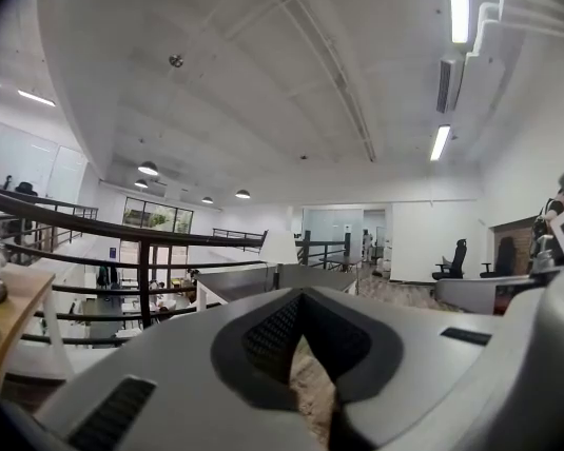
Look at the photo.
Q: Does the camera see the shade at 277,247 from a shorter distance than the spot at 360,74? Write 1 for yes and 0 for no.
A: 1
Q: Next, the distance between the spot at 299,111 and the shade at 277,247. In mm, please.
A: Approximately 3270 mm.
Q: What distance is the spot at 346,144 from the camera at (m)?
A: The camera is 3.828 m from the spot at 346,144.
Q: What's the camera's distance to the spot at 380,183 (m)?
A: It's roughly 3.870 m from the lens.
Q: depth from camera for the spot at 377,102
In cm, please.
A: I'd say 207.1 cm.
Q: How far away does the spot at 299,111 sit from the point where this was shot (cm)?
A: It's roughly 284.8 cm from the lens.
